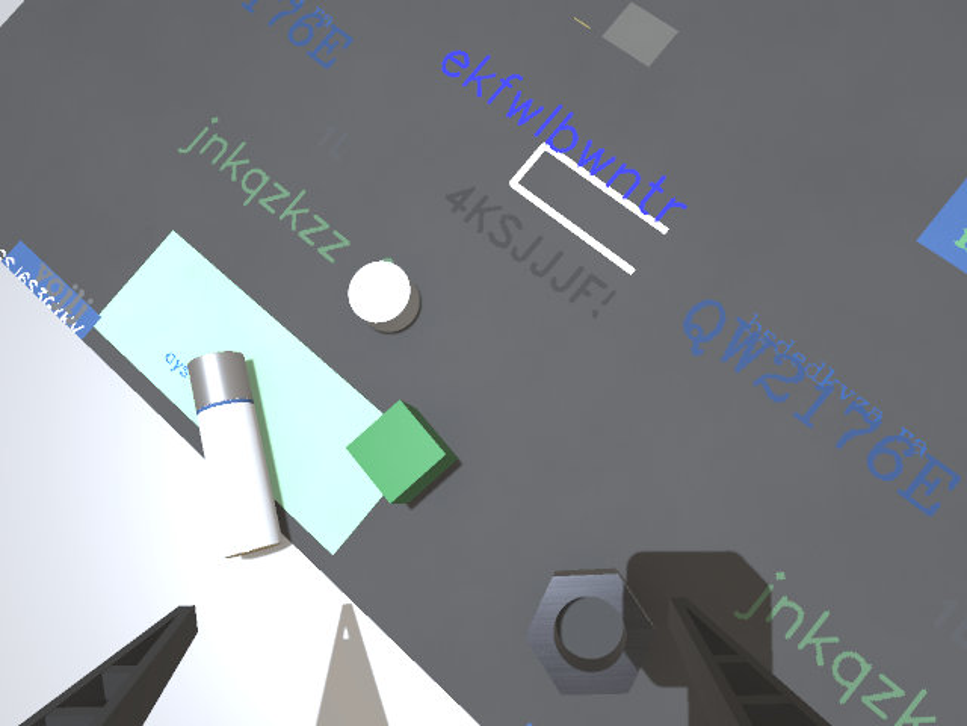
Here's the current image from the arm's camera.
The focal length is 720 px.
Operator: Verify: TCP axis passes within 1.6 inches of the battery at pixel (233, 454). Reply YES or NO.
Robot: NO
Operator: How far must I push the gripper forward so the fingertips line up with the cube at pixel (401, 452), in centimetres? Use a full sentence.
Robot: Counting only the direction the gripper points, the cube at pixel (401, 452) is ahead of the jaw tips by 7.3 centimetres.
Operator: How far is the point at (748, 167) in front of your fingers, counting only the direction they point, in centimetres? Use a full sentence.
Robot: The approach depth from the fingertips to the point at (748, 167) is about 11.6 centimetres.
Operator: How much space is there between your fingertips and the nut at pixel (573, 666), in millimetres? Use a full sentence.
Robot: Measured at the fingertips, my distance to the nut at pixel (573, 666) is 76 millimetres.
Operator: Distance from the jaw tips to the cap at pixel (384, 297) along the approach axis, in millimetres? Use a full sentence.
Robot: Along the gripper's pointing direction, the cap at pixel (384, 297) lies ahead of the fingertips by 102 millimetres.
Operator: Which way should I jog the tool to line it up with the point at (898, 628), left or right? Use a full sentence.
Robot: Measured against the claw, the point at (898, 628) lies right.
